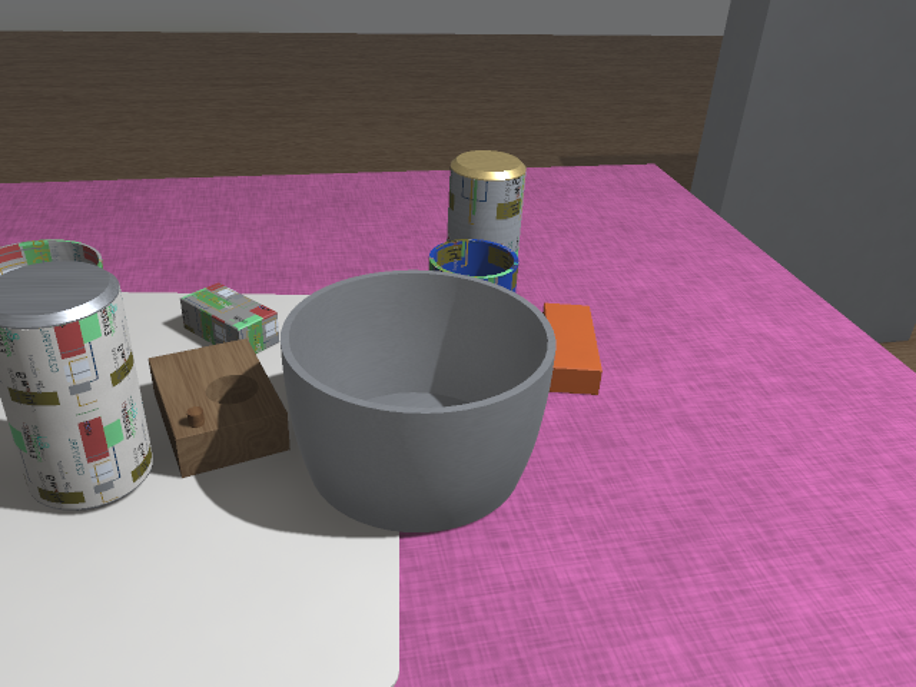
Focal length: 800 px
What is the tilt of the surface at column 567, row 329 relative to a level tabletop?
approx. 0 degrees
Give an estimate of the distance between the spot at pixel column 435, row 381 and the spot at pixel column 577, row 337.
approx. 11.5 cm
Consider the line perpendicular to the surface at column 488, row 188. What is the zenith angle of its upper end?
approx. 90 degrees
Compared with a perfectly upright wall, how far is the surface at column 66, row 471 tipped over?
approx. 0 degrees
